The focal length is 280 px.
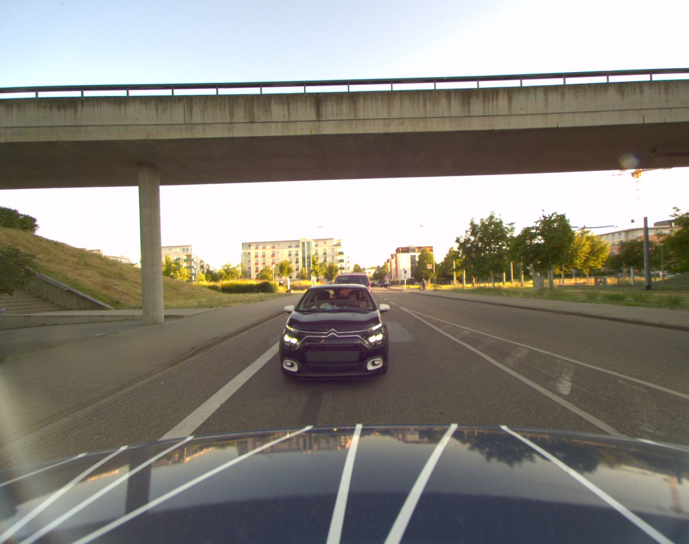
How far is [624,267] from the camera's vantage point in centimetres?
2897

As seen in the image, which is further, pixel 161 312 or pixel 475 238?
pixel 475 238

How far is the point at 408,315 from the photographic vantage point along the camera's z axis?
40.7 ft

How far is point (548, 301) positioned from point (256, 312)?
1672 cm

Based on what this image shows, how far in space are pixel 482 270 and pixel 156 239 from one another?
27655 millimetres

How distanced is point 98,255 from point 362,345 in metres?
28.8

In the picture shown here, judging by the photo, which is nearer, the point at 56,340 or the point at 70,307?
the point at 56,340

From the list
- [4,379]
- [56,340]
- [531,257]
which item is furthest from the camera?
[531,257]

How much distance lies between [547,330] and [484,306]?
796cm

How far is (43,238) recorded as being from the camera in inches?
864

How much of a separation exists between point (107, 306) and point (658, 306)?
1039 inches

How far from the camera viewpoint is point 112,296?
17211 millimetres

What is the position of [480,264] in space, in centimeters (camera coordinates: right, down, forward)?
(1335, -68, 2650)

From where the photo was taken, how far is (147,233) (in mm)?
10025

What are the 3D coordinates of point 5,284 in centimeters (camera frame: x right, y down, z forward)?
(-992, 38, 887)

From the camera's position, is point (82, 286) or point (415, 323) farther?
point (82, 286)

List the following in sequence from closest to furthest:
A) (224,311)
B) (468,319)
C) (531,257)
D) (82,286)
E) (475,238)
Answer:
1. (468,319)
2. (224,311)
3. (82,286)
4. (531,257)
5. (475,238)

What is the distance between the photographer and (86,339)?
27.9ft

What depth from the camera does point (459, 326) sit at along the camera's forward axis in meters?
9.46

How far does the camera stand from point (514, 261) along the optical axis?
24.1 metres

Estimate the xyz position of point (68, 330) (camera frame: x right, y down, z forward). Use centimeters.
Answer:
(-1005, 215, 1086)

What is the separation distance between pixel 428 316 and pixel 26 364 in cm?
1178

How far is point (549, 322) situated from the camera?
32.8 ft
